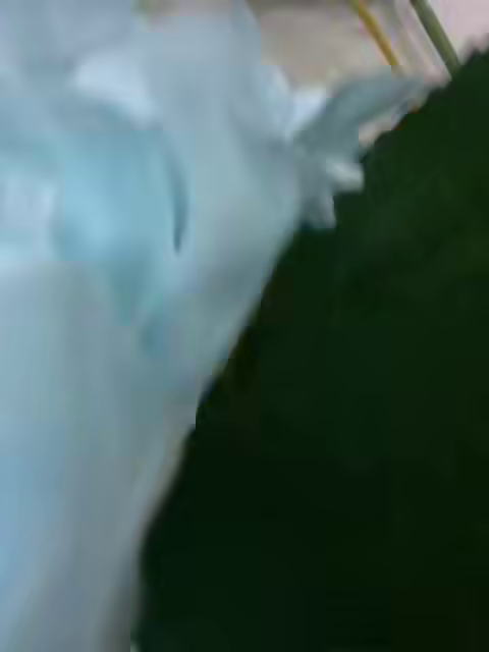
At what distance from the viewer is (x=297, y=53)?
0.155 metres

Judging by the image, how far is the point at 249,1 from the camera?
14.9 centimetres

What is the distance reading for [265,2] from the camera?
0.151 meters

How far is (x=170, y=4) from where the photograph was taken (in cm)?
14.1

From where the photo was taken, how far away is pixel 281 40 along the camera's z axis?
15.3 centimetres

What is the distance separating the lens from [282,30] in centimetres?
15.3

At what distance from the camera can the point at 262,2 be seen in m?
0.150

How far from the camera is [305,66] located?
0.156m
